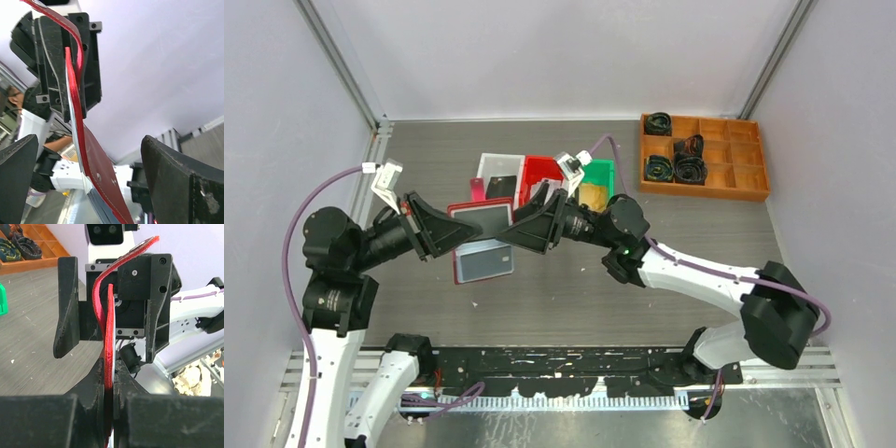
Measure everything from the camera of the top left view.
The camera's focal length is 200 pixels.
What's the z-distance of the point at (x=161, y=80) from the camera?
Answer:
The camera is 65.7 cm from the point at (x=161, y=80).
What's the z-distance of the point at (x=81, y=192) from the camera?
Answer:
The camera is 87.1 cm from the point at (x=81, y=192).
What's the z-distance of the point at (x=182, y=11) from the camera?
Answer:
The camera is 54.7 cm from the point at (x=182, y=11).
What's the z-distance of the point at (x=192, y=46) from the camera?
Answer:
The camera is 59.0 cm from the point at (x=192, y=46).
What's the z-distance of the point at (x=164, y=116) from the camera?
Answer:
The camera is 72.5 cm from the point at (x=164, y=116).
